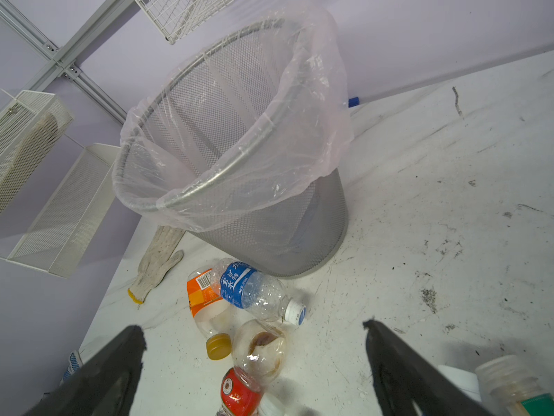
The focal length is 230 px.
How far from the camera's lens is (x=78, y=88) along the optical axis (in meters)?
0.618

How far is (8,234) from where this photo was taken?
47.5 cm

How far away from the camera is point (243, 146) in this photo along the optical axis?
17.2 centimetres

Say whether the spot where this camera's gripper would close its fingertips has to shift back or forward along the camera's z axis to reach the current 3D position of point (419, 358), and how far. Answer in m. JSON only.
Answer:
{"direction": "back", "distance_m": 0.017}

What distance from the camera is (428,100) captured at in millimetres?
470

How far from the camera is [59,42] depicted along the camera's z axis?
21.47 inches

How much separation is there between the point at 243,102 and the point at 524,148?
40.6cm

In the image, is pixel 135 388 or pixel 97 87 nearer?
pixel 135 388

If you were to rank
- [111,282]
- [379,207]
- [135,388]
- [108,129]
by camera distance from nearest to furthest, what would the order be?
[135,388], [379,207], [111,282], [108,129]

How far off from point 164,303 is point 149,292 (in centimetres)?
6.9

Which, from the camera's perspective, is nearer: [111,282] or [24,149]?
[24,149]

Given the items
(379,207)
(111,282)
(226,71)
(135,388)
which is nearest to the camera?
(135,388)

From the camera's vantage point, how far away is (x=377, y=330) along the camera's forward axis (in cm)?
9.3

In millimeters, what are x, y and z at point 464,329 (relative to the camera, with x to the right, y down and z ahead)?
(212, 130, 298)

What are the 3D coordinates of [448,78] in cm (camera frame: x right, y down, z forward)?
(34.1, -24.4, 50.6)

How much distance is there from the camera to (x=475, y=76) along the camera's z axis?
1.476 feet

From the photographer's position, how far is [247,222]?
0.797 ft

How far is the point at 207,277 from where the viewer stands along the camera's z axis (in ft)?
1.439

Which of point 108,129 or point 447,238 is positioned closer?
point 447,238

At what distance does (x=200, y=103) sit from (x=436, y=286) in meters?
0.415

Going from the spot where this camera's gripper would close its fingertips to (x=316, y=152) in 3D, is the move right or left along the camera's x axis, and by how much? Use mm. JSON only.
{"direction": "right", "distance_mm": 46}

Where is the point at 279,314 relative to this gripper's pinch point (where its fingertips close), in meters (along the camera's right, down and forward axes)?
(0.013, 0.099, 0.258)

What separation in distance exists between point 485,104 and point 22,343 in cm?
105.2

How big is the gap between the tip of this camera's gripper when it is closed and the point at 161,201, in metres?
0.138

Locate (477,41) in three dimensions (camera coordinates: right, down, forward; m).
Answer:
(0.352, -0.277, 0.449)

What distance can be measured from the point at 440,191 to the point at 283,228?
0.262 meters

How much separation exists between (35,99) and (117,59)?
210 mm
